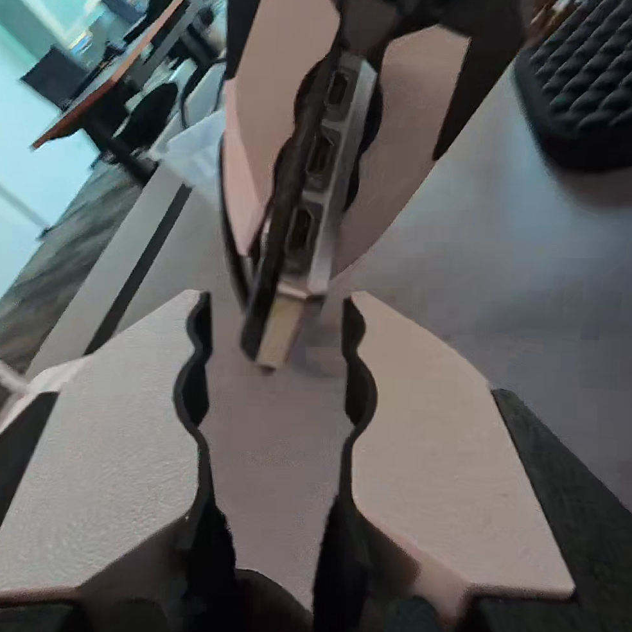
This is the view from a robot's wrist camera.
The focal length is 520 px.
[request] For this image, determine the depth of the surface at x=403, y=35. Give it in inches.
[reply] 7.4
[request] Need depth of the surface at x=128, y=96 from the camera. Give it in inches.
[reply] 96.1
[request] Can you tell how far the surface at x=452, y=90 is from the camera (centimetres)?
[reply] 17.8
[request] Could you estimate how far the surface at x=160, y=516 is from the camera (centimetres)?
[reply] 6.8
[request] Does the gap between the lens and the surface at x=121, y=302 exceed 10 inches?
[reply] yes
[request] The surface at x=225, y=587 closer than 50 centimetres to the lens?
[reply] yes
